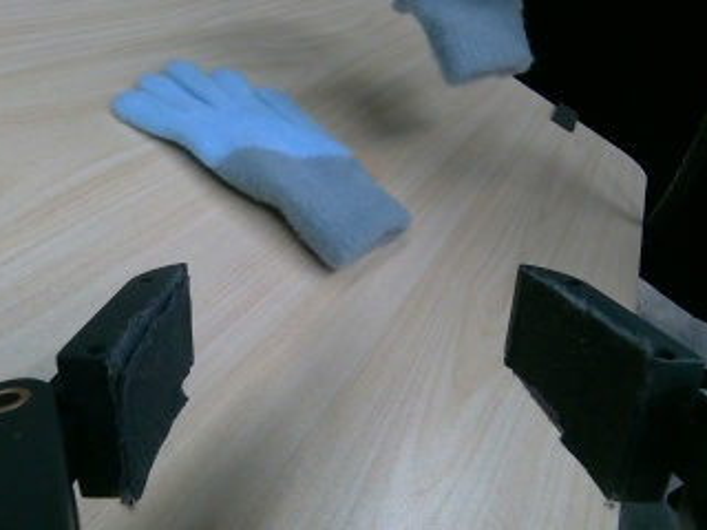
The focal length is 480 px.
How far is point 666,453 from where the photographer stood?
73 mm

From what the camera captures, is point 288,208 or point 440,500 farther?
point 288,208

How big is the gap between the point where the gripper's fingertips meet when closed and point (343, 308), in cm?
7.0

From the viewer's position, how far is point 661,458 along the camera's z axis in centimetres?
7.3

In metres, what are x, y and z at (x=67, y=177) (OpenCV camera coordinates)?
(-0.104, -0.032, 0.164)

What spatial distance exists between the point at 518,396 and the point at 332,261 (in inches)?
3.54

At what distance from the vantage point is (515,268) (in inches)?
9.90

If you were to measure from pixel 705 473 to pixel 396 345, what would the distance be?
0.12 m

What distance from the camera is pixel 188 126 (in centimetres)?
19.5

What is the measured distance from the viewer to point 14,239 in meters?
0.14

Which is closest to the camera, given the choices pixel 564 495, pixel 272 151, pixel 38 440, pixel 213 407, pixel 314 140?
pixel 38 440

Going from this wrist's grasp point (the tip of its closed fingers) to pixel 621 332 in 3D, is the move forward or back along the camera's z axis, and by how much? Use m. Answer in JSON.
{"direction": "back", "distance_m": 0.040}

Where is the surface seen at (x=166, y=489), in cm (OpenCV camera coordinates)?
(-4.8, 5.8, 11.8)

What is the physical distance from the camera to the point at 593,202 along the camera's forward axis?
0.34 meters

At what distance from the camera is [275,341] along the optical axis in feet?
0.53

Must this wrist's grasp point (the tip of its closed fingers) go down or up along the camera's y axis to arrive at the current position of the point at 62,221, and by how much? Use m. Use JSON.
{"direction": "up", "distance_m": 0.022}

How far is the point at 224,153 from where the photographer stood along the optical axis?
0.631ft

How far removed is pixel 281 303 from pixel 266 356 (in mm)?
23

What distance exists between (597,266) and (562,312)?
0.23 m

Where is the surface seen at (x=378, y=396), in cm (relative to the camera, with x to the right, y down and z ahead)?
(0.8, 4.5, 16.5)

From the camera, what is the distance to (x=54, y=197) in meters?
0.16

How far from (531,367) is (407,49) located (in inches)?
13.50

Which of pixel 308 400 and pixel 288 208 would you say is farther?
pixel 288 208

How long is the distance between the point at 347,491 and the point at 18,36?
23.1cm

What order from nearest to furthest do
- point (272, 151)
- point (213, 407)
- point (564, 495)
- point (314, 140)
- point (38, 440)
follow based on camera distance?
point (38, 440)
point (213, 407)
point (564, 495)
point (272, 151)
point (314, 140)

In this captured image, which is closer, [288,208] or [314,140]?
[288,208]

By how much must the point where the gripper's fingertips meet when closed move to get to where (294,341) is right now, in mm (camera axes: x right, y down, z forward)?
(-19, 19, 50)
